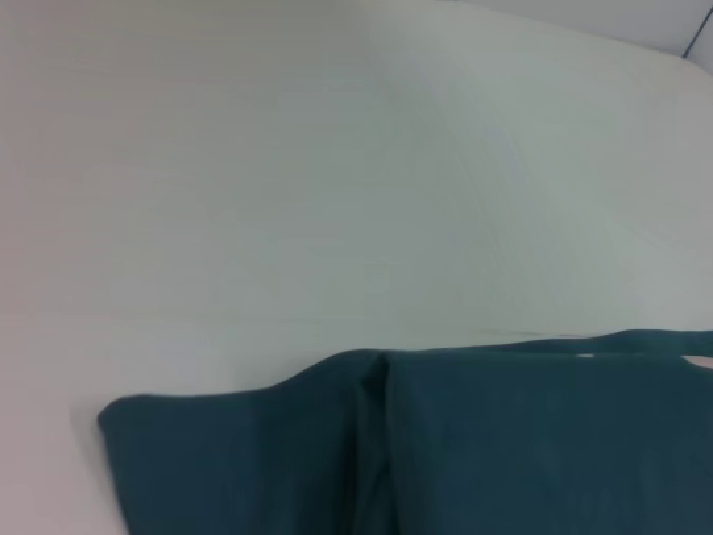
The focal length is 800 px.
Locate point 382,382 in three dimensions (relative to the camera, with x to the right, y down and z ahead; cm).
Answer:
(1.1, 4.7, 32.8)

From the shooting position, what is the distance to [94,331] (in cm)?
34.9

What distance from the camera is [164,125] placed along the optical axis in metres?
0.51

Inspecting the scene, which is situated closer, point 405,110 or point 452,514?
point 452,514

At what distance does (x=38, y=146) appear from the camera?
1.468 ft

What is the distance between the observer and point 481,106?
74.1 cm

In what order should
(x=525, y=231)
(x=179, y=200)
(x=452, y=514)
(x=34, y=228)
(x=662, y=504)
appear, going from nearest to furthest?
(x=452, y=514)
(x=662, y=504)
(x=34, y=228)
(x=179, y=200)
(x=525, y=231)

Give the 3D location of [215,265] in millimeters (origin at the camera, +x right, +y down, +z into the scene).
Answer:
(-73, -1, 416)

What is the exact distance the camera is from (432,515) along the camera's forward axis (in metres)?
0.28

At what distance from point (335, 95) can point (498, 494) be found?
1.376 feet

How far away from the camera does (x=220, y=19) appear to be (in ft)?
2.26

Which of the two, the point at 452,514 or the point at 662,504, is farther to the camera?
the point at 662,504

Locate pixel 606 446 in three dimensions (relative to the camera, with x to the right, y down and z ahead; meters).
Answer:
(0.105, 0.075, 0.339)

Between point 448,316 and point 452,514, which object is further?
point 448,316

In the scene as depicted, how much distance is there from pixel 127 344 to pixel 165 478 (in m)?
0.08

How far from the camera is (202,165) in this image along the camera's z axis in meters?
0.49

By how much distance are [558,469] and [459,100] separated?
47.4cm

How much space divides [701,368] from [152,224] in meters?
0.29

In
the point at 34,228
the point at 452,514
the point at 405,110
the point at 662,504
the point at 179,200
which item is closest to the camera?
the point at 452,514

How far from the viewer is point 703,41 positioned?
3.772ft

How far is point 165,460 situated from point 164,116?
0.933 feet

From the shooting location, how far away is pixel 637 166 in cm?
75.2

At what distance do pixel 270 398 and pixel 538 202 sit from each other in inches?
13.39
